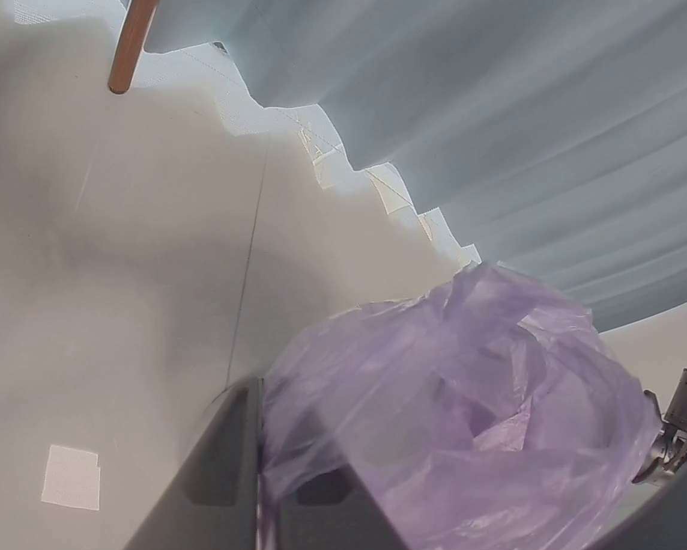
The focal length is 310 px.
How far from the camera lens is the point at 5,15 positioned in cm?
13.9

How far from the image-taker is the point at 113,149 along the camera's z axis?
24.9cm

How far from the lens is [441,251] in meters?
0.76

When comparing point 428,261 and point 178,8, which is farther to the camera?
point 428,261

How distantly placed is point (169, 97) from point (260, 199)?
186mm

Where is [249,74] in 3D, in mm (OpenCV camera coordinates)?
(-119, -278, 360)

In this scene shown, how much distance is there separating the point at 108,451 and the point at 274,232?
1.000ft

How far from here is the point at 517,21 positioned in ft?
0.97

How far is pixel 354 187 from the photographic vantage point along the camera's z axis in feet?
1.83

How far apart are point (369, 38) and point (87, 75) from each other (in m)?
0.37

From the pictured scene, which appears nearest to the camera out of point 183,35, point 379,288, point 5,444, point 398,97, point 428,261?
point 5,444

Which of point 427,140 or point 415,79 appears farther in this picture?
point 427,140

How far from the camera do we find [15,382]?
0.15 meters

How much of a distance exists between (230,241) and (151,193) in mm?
107

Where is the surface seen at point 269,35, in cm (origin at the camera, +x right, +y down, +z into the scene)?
(-8.1, -30.8, 32.1)

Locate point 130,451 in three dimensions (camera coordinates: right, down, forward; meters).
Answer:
(-0.173, 0.165, 0.216)

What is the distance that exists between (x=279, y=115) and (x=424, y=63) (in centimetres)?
24.3

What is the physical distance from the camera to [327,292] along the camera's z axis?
440mm

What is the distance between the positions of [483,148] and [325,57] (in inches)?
13.24

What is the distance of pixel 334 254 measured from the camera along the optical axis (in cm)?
47.0

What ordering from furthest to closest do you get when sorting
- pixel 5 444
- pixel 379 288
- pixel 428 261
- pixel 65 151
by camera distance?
pixel 428 261, pixel 379 288, pixel 65 151, pixel 5 444

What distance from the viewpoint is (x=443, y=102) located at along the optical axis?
0.40 meters

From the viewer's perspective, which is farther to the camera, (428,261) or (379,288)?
(428,261)
